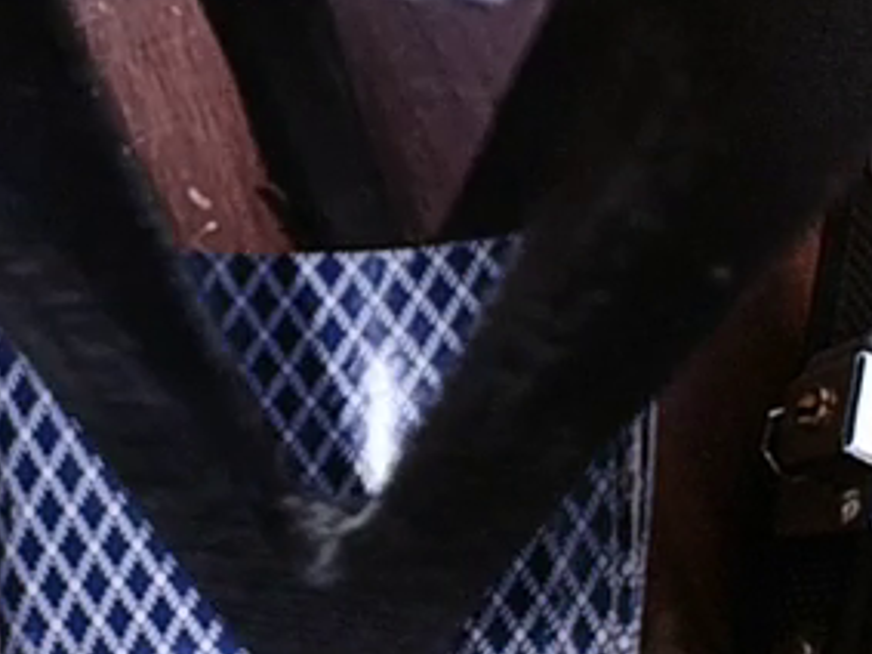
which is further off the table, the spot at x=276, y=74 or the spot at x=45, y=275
The spot at x=45, y=275.
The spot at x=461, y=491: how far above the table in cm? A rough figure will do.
~6 centimetres.
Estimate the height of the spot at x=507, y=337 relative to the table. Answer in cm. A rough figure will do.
~7 centimetres.
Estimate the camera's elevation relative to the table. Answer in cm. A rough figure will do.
~12 centimetres.
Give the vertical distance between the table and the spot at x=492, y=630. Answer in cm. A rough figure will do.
~4 centimetres.
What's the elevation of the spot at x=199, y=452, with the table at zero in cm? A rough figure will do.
~5 centimetres.
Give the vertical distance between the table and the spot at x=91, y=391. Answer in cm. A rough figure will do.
~6 centimetres.
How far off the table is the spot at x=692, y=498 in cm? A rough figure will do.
~0 centimetres.
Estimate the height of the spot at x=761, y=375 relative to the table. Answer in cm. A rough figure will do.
~0 centimetres.
